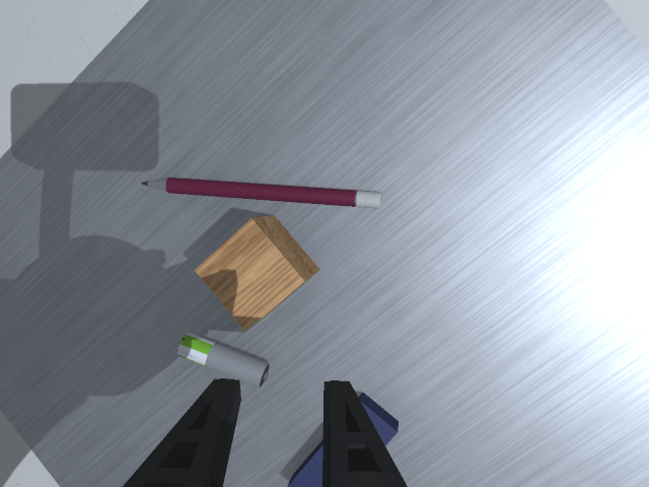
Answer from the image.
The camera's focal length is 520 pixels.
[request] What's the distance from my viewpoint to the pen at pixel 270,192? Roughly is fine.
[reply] Roughly 11 in.
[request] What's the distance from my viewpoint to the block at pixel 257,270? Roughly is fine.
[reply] Roughly 10 in.
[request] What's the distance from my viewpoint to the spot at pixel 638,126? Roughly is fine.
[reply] Roughly 10 in.
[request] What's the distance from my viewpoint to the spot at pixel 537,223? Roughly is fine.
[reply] Roughly 10 in.
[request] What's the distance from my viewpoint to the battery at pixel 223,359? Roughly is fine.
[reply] Roughly 11 in.
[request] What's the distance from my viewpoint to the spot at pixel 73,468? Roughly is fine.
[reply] Roughly 13 in.
